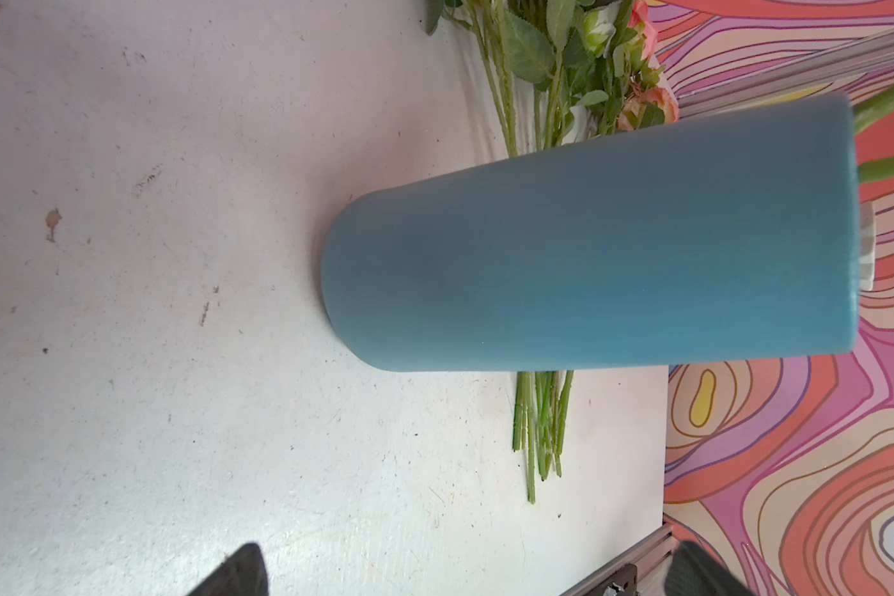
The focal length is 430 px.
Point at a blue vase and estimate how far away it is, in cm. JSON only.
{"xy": [666, 245], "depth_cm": 12.5}
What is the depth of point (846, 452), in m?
0.616
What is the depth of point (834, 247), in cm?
10.4
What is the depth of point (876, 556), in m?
0.582
